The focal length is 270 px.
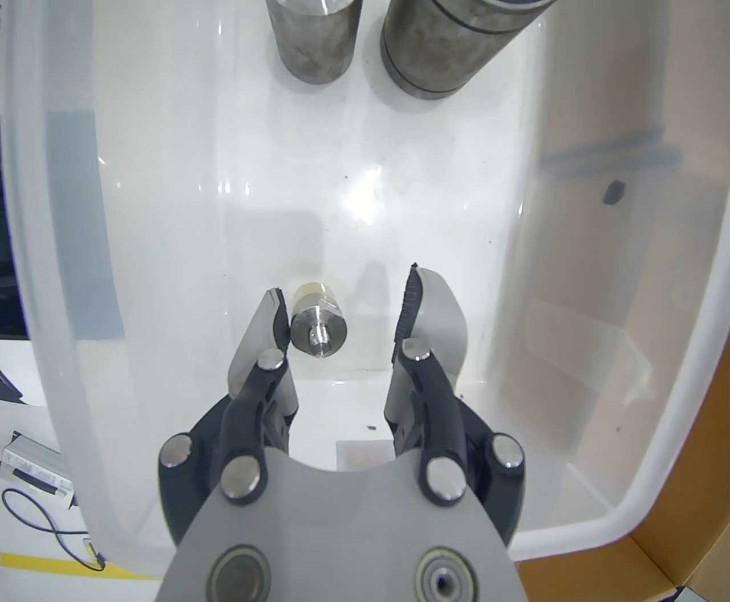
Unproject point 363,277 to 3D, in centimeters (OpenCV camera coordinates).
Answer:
(0.4, -0.7, 16.3)

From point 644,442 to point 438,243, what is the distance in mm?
126

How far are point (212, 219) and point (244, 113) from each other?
0.186 feet

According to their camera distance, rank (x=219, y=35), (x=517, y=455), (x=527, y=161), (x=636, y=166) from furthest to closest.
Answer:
1. (x=527, y=161)
2. (x=219, y=35)
3. (x=636, y=166)
4. (x=517, y=455)

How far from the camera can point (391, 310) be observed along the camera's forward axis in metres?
0.170

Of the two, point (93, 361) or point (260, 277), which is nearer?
point (93, 361)

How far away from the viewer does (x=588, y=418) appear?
0.377 feet

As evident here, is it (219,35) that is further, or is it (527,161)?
(527,161)

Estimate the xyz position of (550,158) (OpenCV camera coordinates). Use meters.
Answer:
(0.105, -0.072, 0.141)

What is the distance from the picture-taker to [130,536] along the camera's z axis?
0.254 ft

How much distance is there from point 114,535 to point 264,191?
149 mm

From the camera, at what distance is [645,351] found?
0.306 feet

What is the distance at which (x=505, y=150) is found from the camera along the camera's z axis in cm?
15.2

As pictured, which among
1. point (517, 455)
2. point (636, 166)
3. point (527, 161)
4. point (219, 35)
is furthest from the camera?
point (527, 161)

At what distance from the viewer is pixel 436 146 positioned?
148 millimetres

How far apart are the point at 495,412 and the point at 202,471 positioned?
175 millimetres

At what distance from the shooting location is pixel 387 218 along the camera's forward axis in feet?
0.511

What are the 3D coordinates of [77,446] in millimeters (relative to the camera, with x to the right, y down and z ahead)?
(-75, 42, 67)

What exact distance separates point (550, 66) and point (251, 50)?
157 millimetres

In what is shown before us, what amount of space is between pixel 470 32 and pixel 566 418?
0.169 meters

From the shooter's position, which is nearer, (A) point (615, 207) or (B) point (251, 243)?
(A) point (615, 207)

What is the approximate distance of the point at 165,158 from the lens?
117mm

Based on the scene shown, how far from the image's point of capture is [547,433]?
137mm
